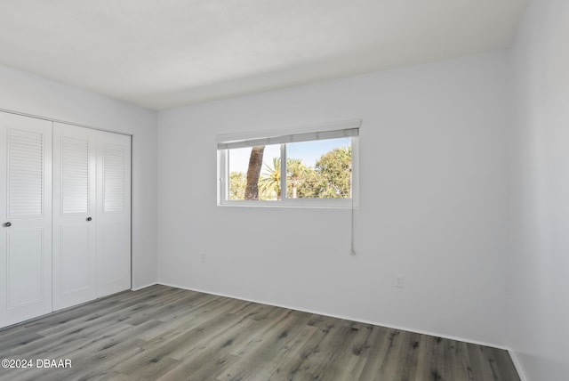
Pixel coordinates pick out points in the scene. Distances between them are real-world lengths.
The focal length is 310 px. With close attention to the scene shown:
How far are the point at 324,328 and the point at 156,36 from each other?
278 centimetres

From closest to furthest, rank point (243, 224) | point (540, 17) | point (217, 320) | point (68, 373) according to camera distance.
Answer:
1. point (540, 17)
2. point (68, 373)
3. point (217, 320)
4. point (243, 224)

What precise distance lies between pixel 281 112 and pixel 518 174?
221 centimetres

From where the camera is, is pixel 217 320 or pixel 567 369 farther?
pixel 217 320

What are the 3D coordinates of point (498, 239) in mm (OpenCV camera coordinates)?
(1711, 388, 2486)

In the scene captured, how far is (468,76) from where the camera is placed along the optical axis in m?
2.59

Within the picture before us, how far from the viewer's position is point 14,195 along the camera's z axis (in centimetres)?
288

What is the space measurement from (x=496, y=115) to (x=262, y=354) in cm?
264

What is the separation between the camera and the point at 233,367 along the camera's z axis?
2.20 m

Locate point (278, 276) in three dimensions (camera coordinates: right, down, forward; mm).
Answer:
(-63, 939, 3398)

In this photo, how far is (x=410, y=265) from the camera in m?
2.78

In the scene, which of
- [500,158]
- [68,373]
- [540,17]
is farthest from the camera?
[500,158]

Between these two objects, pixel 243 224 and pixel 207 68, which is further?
pixel 243 224

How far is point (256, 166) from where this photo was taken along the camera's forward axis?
370 cm

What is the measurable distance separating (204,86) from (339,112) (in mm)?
1458

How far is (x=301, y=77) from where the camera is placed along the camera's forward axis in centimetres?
306

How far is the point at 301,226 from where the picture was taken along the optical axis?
3.28 meters

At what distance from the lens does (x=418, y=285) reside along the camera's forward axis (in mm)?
2742

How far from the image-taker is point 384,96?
9.55 feet

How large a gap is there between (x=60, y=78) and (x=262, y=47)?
2.17 metres

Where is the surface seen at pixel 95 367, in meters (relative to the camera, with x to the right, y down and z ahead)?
(-1.32, 1.24, 2.18)

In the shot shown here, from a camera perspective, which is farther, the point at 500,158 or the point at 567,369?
the point at 500,158

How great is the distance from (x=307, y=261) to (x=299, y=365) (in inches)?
44.9
